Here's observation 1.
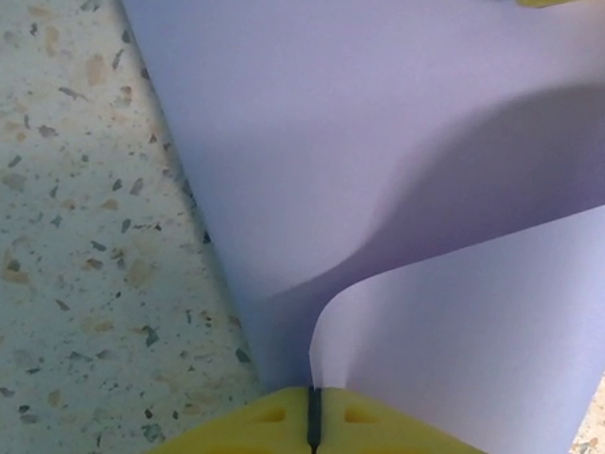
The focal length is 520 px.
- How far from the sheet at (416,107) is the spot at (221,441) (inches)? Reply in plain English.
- It's about 3 inches.
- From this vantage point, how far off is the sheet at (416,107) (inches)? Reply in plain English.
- That's 4 inches.
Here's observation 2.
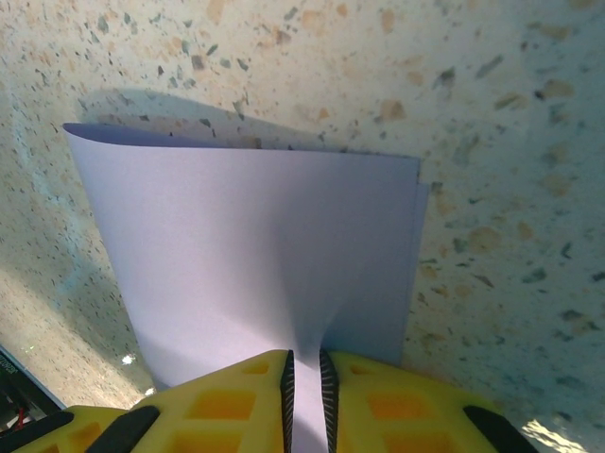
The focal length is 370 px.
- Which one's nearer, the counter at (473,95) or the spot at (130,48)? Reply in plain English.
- It's the counter at (473,95).
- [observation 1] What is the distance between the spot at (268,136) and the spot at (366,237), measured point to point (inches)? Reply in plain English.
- Close to 1 inch.
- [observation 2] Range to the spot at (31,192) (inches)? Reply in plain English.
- It's roughly 6 inches from the lens.
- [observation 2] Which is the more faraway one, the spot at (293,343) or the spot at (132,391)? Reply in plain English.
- The spot at (132,391) sits farther back.
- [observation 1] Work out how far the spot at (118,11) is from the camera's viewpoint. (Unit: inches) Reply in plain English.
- Roughly 4 inches.
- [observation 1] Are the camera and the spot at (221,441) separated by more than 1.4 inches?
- yep
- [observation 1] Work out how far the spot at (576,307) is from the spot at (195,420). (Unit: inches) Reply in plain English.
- 3 inches or so.
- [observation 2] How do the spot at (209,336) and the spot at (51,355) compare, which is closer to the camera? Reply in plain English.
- It looks like the spot at (209,336) is nearer.
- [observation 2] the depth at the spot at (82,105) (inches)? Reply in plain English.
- The camera is 4 inches from the spot at (82,105).
